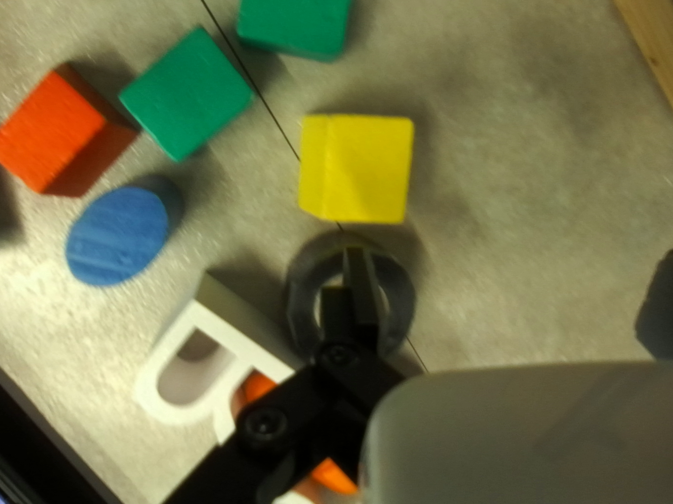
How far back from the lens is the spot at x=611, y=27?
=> about 23.3 centimetres
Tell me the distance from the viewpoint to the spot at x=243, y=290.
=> about 23.6 centimetres
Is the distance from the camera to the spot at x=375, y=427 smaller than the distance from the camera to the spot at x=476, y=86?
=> yes
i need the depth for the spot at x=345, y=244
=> about 21.9 centimetres
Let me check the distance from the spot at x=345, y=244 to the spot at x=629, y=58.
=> about 15.5 centimetres
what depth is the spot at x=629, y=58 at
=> about 23.8 centimetres
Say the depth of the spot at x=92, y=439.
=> about 24.2 centimetres
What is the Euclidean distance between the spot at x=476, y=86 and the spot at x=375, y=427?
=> about 19.1 centimetres
